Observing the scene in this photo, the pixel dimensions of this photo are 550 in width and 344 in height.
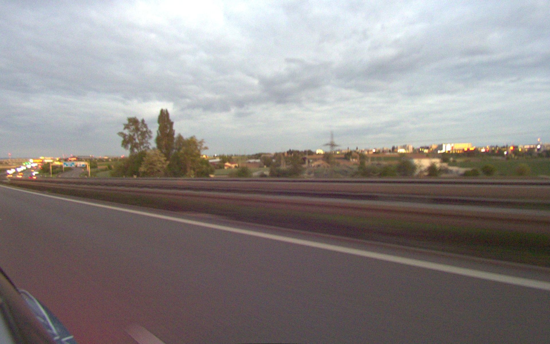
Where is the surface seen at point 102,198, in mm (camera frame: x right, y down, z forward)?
(-10381, 1672, 17685)

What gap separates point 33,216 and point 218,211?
278 inches

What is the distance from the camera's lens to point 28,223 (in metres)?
9.12

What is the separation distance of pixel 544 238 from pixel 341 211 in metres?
3.54

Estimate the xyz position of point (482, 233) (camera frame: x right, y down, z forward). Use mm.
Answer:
(4026, 1152, 5424)

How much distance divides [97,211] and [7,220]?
9.22 ft

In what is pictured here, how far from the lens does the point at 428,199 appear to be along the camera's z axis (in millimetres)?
8362

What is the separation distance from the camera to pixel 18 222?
9.55m

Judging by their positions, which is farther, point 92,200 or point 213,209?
point 92,200

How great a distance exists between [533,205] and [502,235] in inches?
98.0

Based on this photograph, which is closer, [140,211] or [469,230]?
[469,230]

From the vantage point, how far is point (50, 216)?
10.7 metres

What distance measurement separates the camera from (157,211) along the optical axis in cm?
1156

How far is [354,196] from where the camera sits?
987 centimetres

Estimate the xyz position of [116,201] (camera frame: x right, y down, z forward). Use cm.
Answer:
(-827, 159, 1529)

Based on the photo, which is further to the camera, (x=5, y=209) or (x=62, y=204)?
(x=62, y=204)

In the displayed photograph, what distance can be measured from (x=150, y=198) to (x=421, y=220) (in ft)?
40.4

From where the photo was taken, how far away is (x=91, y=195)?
67.1 ft

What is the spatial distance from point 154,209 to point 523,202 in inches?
479

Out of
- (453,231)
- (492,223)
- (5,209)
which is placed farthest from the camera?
(5,209)

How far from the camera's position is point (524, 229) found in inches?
182

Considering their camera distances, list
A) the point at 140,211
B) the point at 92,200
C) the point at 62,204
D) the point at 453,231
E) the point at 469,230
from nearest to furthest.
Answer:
the point at 453,231 < the point at 469,230 < the point at 140,211 < the point at 62,204 < the point at 92,200

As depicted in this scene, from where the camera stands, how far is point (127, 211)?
11825 millimetres
